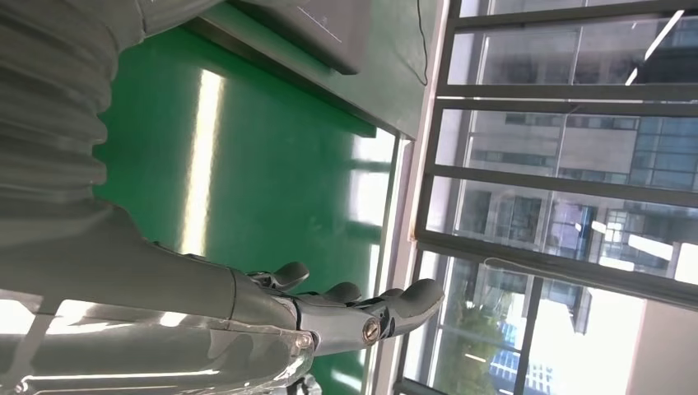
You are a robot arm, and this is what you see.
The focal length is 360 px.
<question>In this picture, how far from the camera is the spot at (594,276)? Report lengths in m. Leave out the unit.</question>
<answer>2.29</answer>
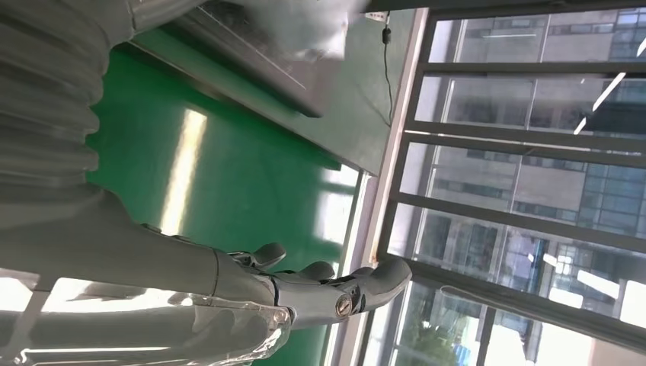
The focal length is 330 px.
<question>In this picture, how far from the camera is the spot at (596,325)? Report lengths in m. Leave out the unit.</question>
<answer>2.09</answer>
